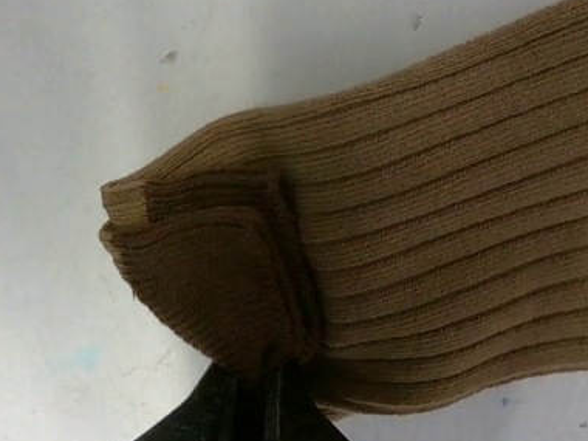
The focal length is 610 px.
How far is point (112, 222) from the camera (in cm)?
12.1
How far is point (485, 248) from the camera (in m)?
0.115
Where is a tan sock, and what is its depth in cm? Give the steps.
Location: (534, 201)
Opposite edges: (425, 62), (553, 371)
Span in pixels = sqrt((553 - 425)**2 + (371 - 62)**2) = 334 px
Actual span ~ 6.6 cm
Distance = focal length * actual span / span in pixels = 610 * 6.6 / 334 = 12.1 cm
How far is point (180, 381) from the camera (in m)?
0.170
